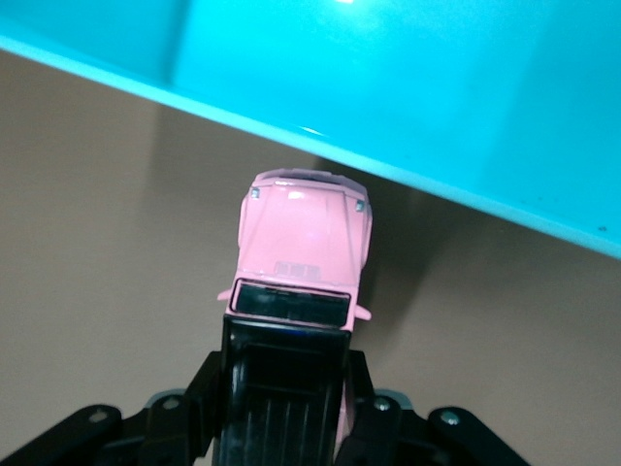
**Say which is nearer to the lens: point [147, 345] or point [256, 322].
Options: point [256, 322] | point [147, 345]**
point [256, 322]

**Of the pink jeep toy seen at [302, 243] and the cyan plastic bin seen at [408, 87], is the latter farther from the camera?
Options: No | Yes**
Yes

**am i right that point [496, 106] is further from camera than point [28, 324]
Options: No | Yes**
No

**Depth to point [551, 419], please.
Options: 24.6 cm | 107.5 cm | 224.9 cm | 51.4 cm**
24.6 cm

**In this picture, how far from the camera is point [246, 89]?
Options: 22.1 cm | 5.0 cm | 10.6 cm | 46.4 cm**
22.1 cm

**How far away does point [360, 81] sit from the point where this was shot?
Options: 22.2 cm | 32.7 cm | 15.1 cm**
22.2 cm

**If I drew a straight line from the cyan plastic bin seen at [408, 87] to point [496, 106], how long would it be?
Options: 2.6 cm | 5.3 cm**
5.3 cm

